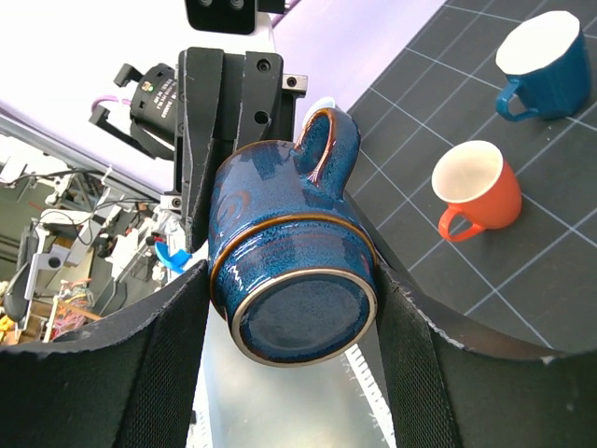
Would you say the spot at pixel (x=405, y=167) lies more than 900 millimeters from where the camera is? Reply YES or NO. NO
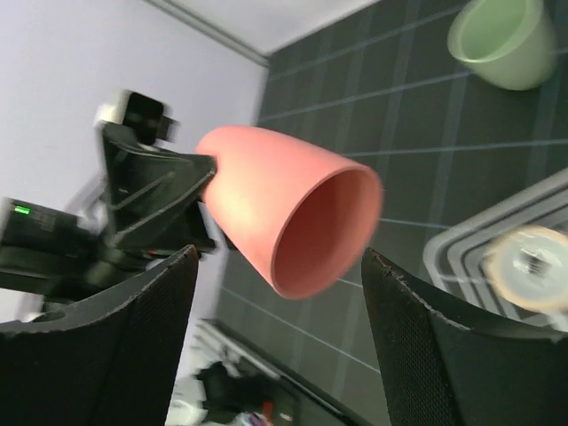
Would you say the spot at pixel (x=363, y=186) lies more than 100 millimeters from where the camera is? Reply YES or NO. YES
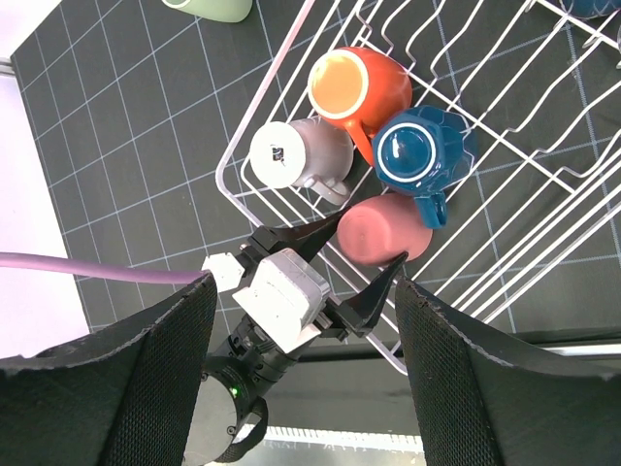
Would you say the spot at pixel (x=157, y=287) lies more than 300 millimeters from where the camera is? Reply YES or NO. YES
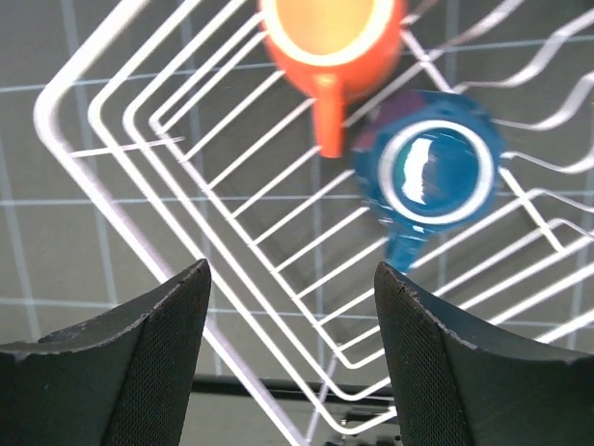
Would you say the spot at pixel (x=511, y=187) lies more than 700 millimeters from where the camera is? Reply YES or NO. NO
